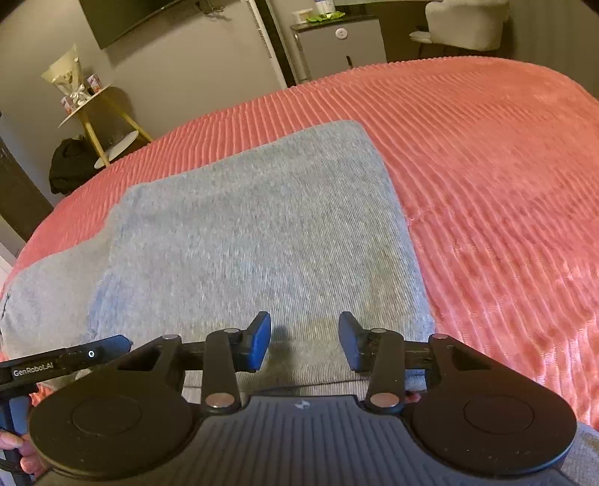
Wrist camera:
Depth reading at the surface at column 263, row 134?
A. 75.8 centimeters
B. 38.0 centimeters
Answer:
B
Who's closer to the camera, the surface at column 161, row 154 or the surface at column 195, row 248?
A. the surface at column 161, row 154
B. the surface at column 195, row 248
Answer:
B
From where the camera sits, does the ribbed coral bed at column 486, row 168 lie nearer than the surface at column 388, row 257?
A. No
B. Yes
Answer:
A
